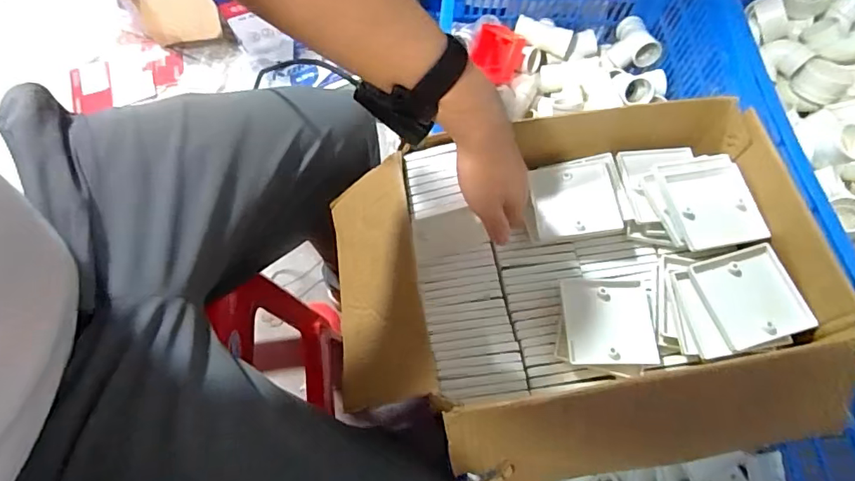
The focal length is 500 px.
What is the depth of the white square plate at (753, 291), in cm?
46.6
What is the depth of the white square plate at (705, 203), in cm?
50.1
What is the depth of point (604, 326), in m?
0.49
